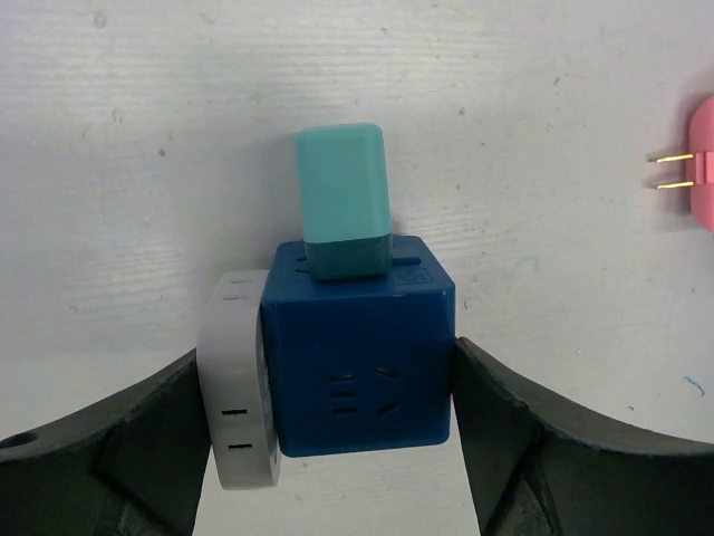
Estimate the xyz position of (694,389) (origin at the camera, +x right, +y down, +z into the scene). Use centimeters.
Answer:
(20.2, 7.2, 26.3)

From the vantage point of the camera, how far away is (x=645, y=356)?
0.246m

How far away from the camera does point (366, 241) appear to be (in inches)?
5.18

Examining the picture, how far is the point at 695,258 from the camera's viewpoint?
0.756 feet

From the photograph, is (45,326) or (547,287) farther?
(547,287)

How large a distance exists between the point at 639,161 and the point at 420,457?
18.5cm

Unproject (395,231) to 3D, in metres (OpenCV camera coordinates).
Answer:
(0.014, -0.017, 0.190)

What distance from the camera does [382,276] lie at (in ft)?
0.457

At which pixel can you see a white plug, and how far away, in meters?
(237, 385), 0.120 meters

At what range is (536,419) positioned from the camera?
7.9 centimetres

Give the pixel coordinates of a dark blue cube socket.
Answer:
(363, 357)

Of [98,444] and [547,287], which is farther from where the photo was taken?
[547,287]

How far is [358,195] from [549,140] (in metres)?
0.111

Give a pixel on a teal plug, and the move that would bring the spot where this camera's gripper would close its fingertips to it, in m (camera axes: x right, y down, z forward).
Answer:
(344,201), offset (0.002, -0.045, -0.020)

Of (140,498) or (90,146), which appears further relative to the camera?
(90,146)

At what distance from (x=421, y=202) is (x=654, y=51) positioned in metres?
0.122

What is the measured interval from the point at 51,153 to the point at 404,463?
0.696ft

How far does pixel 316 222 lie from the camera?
13.0 centimetres

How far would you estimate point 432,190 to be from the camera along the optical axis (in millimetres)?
187

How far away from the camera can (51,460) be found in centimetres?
6.1
